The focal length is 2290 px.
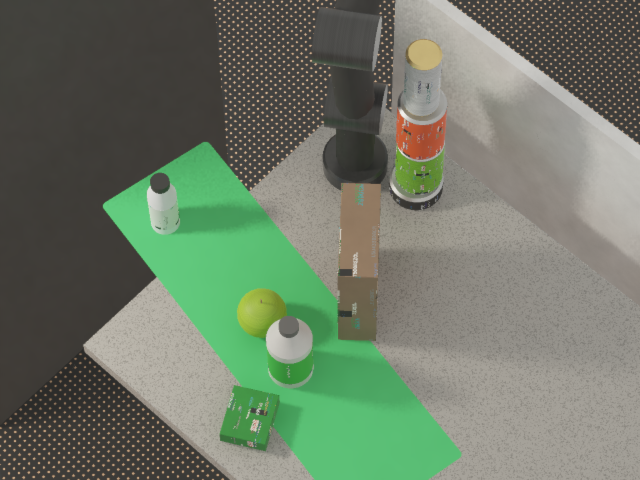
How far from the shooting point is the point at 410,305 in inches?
138.38

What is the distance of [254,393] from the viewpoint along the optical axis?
11.211 ft

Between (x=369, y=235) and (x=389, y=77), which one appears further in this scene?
(x=389, y=77)

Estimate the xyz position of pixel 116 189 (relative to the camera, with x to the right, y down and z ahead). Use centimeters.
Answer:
(-36.4, -9.0, 408.9)

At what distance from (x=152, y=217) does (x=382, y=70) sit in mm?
1278

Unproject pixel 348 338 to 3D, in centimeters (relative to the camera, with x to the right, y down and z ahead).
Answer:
(4.3, 15.0, 348.2)

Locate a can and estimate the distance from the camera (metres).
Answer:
(422, 77), 3.279 metres

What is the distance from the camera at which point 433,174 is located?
138.55 inches

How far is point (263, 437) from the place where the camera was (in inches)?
133.20

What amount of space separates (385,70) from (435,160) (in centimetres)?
125.7

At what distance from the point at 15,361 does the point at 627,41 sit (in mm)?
1457

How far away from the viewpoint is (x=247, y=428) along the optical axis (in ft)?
11.123

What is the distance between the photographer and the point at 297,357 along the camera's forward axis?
336.1 centimetres

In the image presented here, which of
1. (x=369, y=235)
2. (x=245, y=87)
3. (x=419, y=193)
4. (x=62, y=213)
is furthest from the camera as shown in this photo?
(x=245, y=87)

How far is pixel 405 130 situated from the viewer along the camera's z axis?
11.180 ft

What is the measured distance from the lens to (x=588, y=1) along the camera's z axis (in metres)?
4.797

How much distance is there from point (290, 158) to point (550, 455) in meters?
0.643

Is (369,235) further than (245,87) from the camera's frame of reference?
No
